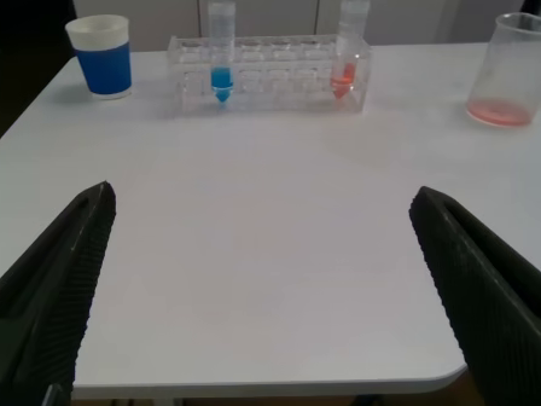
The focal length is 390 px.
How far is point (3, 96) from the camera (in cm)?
237.2
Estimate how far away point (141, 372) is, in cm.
23.7
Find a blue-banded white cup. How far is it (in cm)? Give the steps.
Pixel: (97, 32)
Endpoints: (77, 59), (129, 55)
Size in pixels = √((129 - 77)² + (59 - 55)²) = 52 px
True size ≈ 6.5 cm
Distance = focal length × true size / size in pixels = 390 × 6.5 / 52 = 48.8 cm
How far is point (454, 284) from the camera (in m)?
0.094
